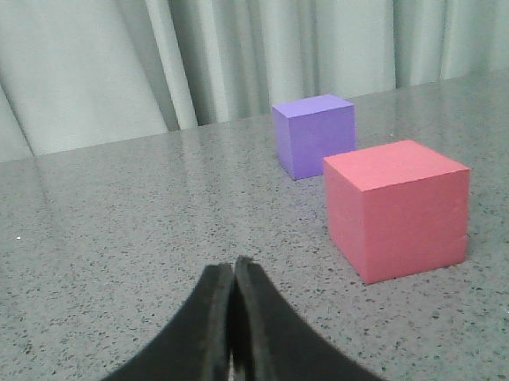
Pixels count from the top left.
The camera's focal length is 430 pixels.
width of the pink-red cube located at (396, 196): 8.5 cm
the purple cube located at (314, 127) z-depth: 38.0 cm
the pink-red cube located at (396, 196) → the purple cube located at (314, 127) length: 16.6 cm
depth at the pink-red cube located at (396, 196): 22.6 cm
